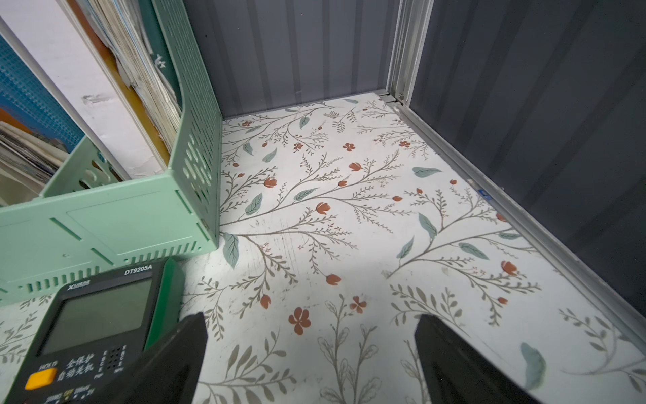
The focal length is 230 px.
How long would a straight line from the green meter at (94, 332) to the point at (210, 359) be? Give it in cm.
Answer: 8.2
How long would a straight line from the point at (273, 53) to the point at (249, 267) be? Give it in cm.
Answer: 35.6
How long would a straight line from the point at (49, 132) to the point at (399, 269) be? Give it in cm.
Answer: 32.7
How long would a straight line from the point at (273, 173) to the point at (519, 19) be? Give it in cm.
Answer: 30.9
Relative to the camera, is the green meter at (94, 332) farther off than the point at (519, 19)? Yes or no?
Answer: no
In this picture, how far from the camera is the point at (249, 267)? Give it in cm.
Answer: 21.5
